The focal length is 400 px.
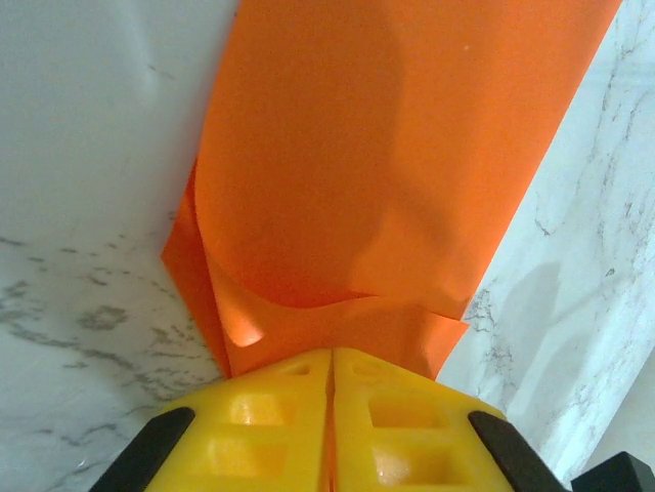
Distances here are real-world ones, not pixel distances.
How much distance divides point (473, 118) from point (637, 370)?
57.0 centimetres

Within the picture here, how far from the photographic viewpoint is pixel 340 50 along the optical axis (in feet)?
0.210

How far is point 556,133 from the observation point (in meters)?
0.121

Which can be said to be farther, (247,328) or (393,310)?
(393,310)

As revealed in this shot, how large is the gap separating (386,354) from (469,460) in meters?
0.053

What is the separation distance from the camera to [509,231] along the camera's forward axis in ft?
0.411

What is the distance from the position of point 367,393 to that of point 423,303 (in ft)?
0.143

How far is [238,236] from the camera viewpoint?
0.215 feet

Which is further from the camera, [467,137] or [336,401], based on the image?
[467,137]

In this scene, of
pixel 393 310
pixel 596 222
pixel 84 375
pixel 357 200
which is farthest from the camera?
pixel 596 222

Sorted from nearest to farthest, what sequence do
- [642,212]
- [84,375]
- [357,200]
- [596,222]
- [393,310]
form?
[84,375] → [357,200] → [393,310] → [596,222] → [642,212]

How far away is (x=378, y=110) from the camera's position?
0.073 meters

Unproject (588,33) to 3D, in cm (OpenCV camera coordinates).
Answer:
(7.2, -5.8, 10.9)

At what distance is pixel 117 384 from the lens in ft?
0.201

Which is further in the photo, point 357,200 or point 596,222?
point 596,222

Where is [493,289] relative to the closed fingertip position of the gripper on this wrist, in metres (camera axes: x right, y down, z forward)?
(0.055, -0.014, 0.039)

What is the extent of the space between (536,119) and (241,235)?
9.0 cm

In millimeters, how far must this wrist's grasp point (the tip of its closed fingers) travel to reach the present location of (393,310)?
21

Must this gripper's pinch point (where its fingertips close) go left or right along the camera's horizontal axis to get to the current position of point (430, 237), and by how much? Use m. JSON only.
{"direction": "right", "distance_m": 0.024}

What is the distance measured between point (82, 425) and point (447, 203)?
85 millimetres

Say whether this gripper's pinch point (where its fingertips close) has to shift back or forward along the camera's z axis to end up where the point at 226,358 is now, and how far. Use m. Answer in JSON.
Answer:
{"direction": "back", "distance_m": 0.023}

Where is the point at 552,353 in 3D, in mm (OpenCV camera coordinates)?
(121, 58, 213)

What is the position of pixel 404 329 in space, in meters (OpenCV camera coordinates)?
(0.021, 0.022, 0.105)

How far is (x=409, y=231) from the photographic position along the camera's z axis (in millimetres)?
92

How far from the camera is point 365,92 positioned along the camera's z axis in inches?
2.77

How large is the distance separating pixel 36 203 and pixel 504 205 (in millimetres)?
110

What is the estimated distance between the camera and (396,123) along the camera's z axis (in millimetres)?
78
